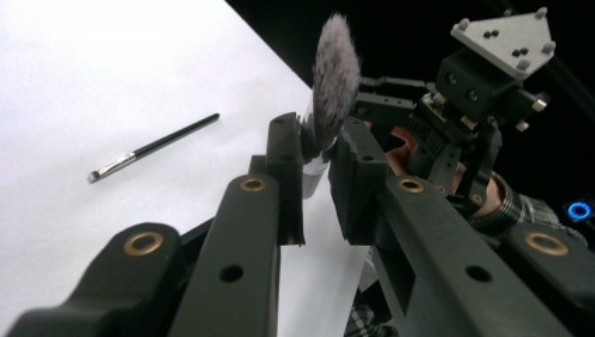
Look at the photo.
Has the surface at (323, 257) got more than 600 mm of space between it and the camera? no
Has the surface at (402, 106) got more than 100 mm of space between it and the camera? yes
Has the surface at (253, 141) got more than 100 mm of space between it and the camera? yes
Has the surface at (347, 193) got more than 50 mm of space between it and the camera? yes
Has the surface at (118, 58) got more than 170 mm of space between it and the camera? yes
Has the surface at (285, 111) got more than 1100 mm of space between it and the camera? no
